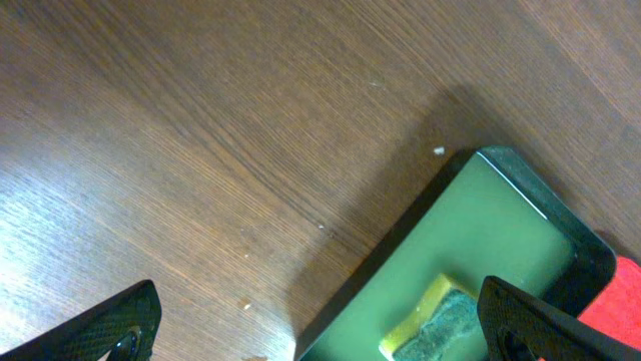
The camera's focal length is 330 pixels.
Input: need the TCP aimed at the sponge at x=442, y=320, camera frame up or down?
Output: Down
Input: Which way, and how far, should the hand shift sideways to be centered on the sponge at x=442, y=320?
Output: Right 11.0cm
